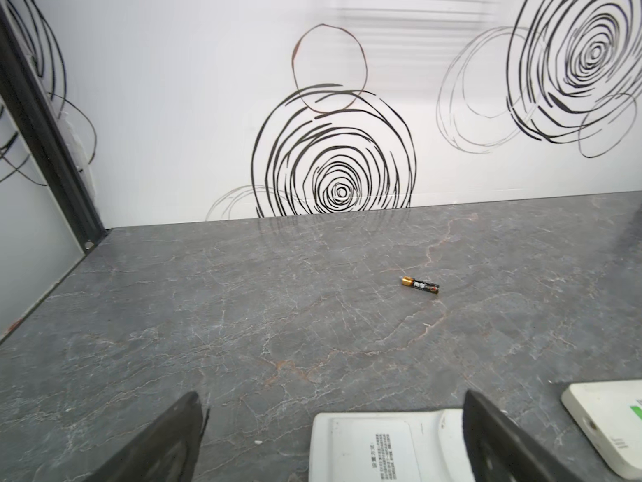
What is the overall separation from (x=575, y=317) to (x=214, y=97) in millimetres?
553

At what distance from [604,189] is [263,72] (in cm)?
76.6

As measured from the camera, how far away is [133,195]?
49.4 cm

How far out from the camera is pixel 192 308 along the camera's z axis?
308 mm

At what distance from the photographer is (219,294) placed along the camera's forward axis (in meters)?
0.33

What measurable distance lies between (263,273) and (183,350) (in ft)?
0.40

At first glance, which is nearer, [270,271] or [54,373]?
[54,373]

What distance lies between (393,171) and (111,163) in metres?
0.49

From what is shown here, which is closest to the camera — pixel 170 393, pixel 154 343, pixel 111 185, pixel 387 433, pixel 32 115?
pixel 387 433

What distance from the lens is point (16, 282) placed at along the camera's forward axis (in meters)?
0.36

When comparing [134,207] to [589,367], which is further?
[134,207]

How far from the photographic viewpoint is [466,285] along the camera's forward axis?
33.0 cm

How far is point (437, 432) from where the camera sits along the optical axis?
0.612 feet

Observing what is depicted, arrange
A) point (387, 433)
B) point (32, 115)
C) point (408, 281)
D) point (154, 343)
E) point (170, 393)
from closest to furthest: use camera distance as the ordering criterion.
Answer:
point (387, 433), point (170, 393), point (154, 343), point (408, 281), point (32, 115)

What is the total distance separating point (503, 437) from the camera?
0.07 meters

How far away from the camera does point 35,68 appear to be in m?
0.40

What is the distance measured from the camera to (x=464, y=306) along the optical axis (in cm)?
30.2

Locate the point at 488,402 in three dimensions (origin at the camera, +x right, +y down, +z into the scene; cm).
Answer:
(5.2, 4.6, 8.2)

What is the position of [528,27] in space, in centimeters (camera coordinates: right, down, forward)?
(34.5, -33.1, 44.8)

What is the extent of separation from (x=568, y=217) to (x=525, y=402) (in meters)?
0.41

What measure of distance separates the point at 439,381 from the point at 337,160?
38.5 cm

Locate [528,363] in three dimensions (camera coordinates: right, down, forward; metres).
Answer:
(0.189, 0.104, 0.240)

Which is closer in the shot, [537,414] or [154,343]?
[537,414]
